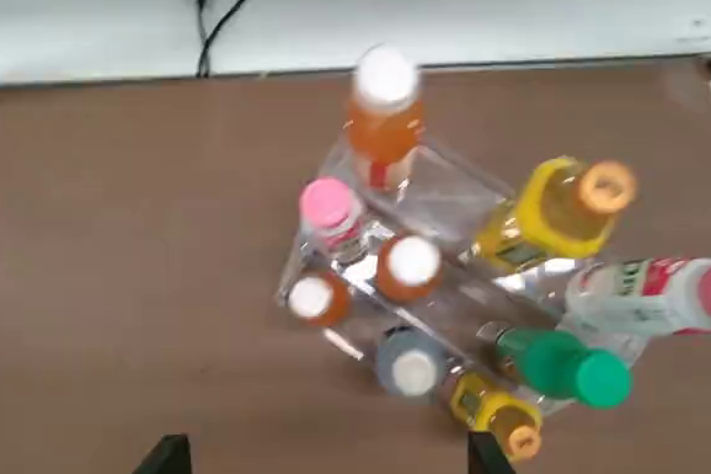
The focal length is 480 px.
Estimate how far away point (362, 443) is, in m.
0.65
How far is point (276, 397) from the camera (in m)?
0.66
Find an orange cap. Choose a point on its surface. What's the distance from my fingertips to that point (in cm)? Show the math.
Where the fingertips would meet: at (333, 436), depth: about 15.6 cm
Orange cap: at (608, 184), depth: about 27.1 cm
Forward = object depth - fingertip depth = 27.1 - 15.6 = 11.5 cm
Right of the fingertips: about 15.1 cm
Down from the fingertips: about -10.3 cm
Distance = sqrt(forward^2 + right^2 + down^2) = sqrt(11.5^2 + 15.1^2 + (-10.3)^2) = 21.6 cm
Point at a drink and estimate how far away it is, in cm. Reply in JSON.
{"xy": [386, 110], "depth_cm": 30.3}
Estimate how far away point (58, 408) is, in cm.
66.6
